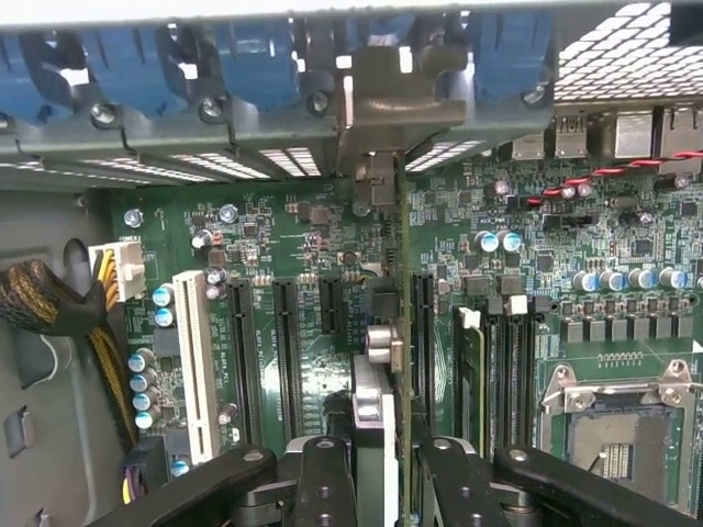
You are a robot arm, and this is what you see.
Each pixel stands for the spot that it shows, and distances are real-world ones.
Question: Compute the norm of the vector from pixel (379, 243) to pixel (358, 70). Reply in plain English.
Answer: Roughly 12.0 centimetres.

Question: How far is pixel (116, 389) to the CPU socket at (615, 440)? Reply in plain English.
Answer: Estimated: 23.7 centimetres.

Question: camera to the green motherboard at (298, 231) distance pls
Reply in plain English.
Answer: Looks like 19.4 centimetres.

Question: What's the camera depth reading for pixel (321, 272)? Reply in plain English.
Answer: About 19.7 centimetres from the camera.

